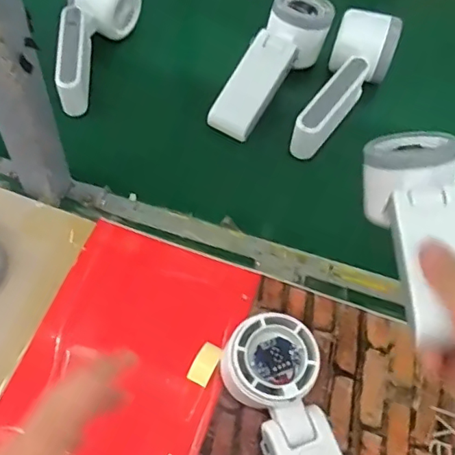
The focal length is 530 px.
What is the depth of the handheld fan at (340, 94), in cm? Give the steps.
Edge pixels: (376, 12), (309, 160)
True size ≈ 15.1 cm
Size in the image = √((376 − 309)² + (160 − 12)²) = 162 px
Depth = focal length × true size ÷ size in the image = 530 × 15.1 ÷ 162 = 49.4 cm
